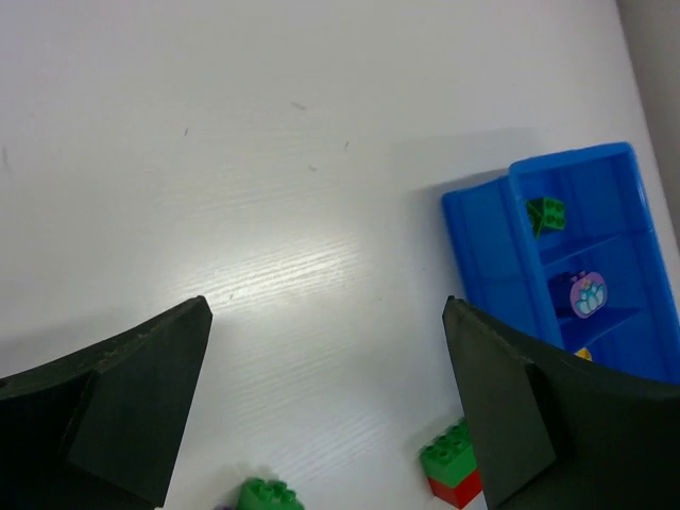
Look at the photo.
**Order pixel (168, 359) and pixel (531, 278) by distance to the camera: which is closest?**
pixel (168, 359)

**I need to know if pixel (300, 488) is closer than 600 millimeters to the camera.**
yes

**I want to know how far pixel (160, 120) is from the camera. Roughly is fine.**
279 millimeters

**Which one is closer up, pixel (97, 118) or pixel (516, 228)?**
pixel (97, 118)

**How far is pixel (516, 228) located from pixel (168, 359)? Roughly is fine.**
283 millimeters

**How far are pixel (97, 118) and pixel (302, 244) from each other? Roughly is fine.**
157 millimeters

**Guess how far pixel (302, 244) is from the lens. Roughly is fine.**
318 millimeters

